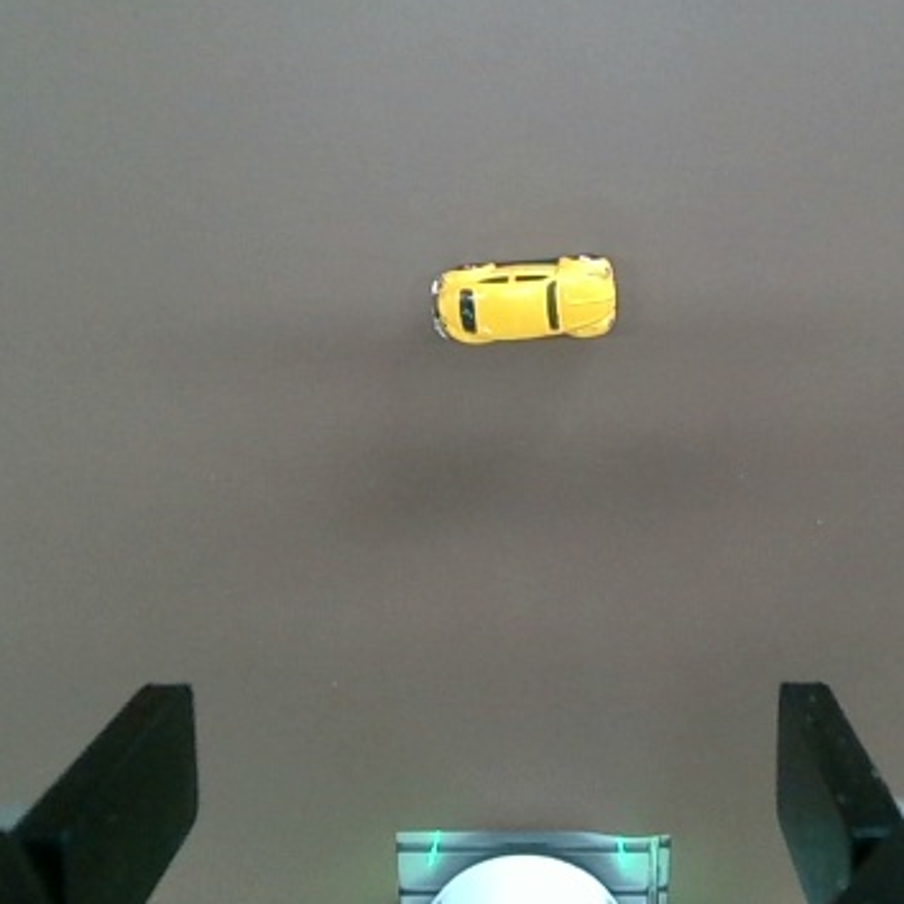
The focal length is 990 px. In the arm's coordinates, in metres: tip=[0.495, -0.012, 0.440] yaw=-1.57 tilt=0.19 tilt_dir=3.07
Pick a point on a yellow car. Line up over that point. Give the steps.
Yellow car: pixel (483, 302)
Going straight down, the gripper lands at: (544, 226)
Gap right in the picture ~ -0.035 m
Gap up in the picture ~ -0.038 m
Picture right, in the arm's axes = (cos(yaw), sin(yaw)) = (cos(-1.57), sin(-1.57)) = (0.001, -1.000)
Picture up, in the arm's axes = (-sin(yaw), cos(yaw)) = (1.000, 0.001)
Move = gap right * picture right + gap up * picture up = -0.035 * (0.001, -1.000) + (-0.038) * (1.000, 0.001) = (-0.038, 0.035) m
Target = tip + move = (0.495, -0.012) + (-0.038, 0.035) = (0.457, 0.023) m
Length of the move = sqrt((-0.038)**2 + 0.035**2) = 0.052 m
Lined up before the move (within 0.02 m)? 0.052 >= 0.02, so no
